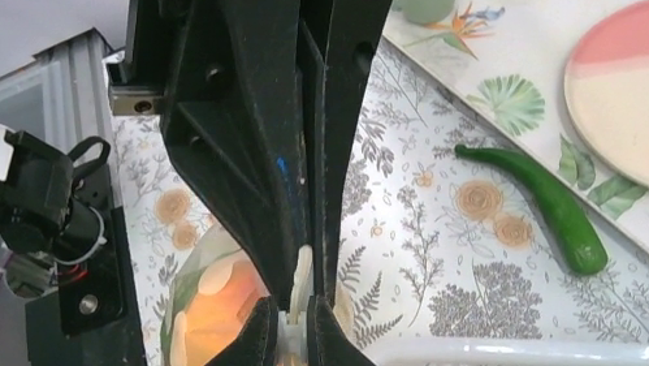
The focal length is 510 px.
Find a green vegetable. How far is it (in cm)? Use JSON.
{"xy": [578, 239], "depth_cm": 39.2}
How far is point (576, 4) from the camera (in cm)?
50.0
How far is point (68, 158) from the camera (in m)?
0.455
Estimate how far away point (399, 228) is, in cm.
46.3
